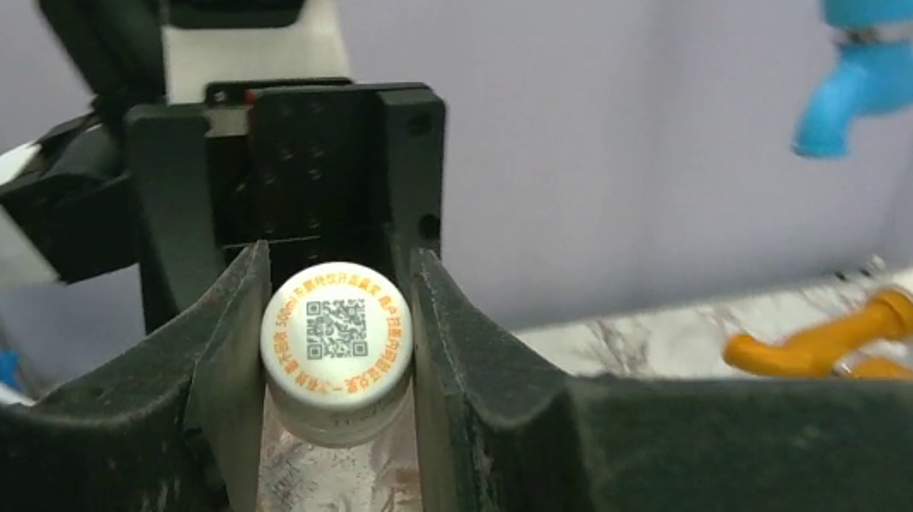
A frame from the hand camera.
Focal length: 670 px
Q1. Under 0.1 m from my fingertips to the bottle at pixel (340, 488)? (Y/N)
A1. Y.

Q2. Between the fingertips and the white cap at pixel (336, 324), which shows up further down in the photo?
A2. The white cap at pixel (336, 324).

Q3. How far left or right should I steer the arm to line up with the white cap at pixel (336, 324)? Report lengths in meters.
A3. Left by 0.001 m.

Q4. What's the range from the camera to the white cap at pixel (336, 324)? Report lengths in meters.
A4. 0.123 m.

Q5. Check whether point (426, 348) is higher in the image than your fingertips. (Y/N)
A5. N.

